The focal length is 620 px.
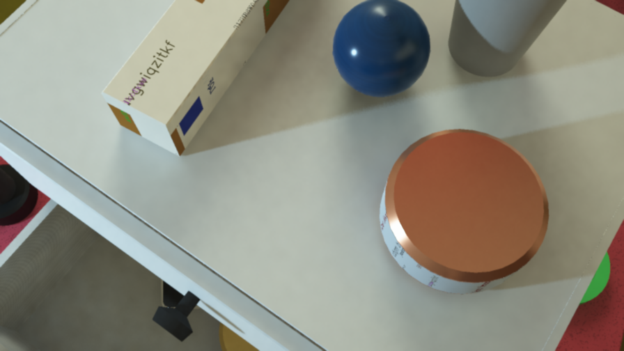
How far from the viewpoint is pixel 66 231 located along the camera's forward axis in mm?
580

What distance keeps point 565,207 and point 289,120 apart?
16.8 centimetres

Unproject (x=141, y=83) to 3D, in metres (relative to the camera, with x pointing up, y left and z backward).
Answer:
(0.051, 0.094, -0.342)

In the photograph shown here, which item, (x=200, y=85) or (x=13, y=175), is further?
(x=13, y=175)

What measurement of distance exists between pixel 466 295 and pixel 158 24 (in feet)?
0.752

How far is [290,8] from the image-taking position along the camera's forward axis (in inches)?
16.14

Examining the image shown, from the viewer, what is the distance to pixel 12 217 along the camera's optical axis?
2.565 feet

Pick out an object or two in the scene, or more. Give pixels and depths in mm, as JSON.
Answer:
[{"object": "can", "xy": [463, 211], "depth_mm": 319}, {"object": "ball", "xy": [381, 47], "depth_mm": 337}]

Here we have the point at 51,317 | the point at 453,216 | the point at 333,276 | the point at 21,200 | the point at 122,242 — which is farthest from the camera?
the point at 21,200

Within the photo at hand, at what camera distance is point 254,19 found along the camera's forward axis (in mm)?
373

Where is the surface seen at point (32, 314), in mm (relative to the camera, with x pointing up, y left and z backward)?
(-136, 273, -610)

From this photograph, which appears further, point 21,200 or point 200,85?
point 21,200

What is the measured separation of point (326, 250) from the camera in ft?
1.137

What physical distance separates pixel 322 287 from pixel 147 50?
164 millimetres

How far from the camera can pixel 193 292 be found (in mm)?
400

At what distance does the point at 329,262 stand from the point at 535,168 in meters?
0.135

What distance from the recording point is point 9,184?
0.768 metres

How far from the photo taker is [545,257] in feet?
1.134
